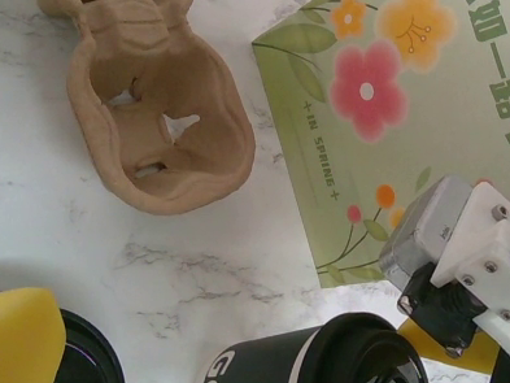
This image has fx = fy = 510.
[request] Reply with right or left: which side of the brown pulp cup carrier is the flat green flowered bag at (483, 73) on in the image?
[reply] Right
[request] Picture the gripper moving 30 cm forward the way it points: would its fingertips end up short of the brown pulp cup carrier? Write 1 for yes and 0 for no.
[reply] 0
